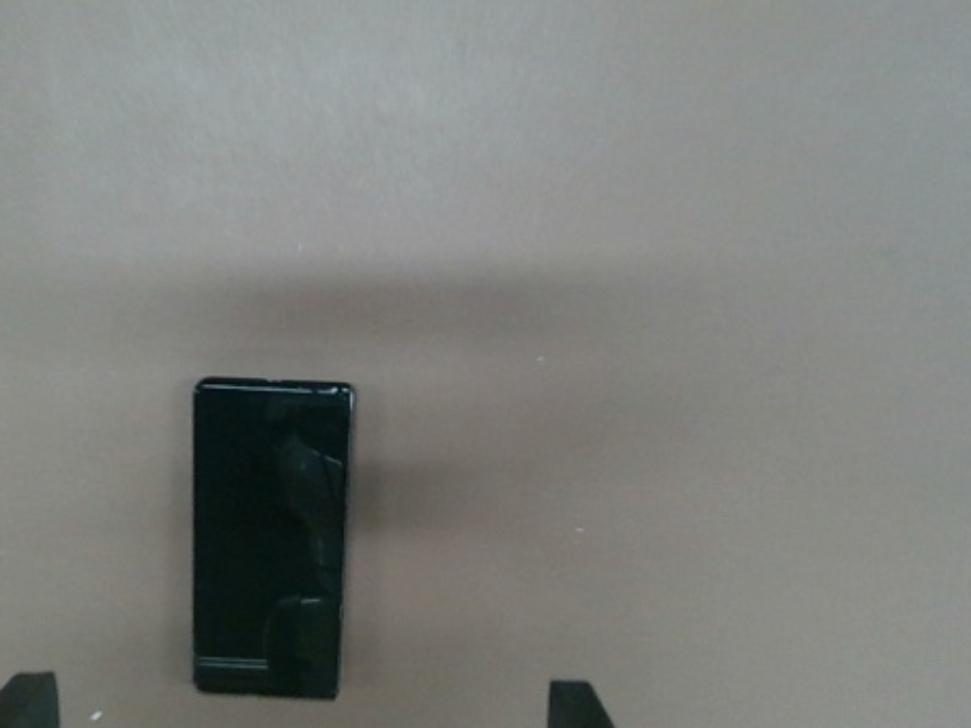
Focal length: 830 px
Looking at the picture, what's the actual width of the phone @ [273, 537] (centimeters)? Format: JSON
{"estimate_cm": 7.1}
